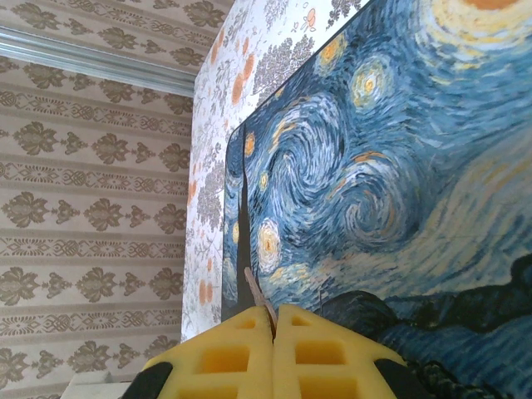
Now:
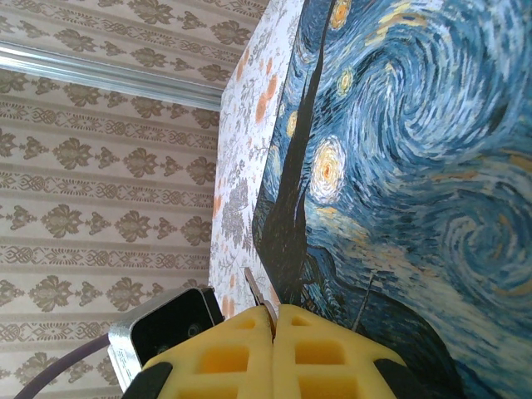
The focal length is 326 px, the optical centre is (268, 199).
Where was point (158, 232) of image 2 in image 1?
[130, 220]
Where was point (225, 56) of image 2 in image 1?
[198, 39]
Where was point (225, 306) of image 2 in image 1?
[203, 290]
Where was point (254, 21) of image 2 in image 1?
[229, 2]
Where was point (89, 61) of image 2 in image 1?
[52, 40]
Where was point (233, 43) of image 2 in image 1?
[206, 25]
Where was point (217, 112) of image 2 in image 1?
[190, 98]
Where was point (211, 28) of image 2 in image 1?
[184, 8]
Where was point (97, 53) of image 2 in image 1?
[61, 31]
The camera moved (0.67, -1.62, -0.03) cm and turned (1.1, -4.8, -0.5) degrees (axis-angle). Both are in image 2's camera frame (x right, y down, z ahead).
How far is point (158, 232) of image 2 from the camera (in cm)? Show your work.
Match in image 1: (130, 220)
Lens distortion: small
With the camera's turn undone = (130, 220) rotated by (-1.1, 4.8, 0.5) degrees = (161, 224)
Disparity in y = 224 - 232 = -8 px, too small to triangulate
Estimated depth: about 71.6 cm
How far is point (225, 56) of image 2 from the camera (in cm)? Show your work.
Match in image 1: (198, 39)
Lens distortion: small
With the camera's turn undone = (198, 39) rotated by (-1.1, 4.8, 0.5) degrees = (228, 48)
Disparity in y = 48 - 56 = -8 px, too small to triangulate
Estimated depth: about 65.7 cm
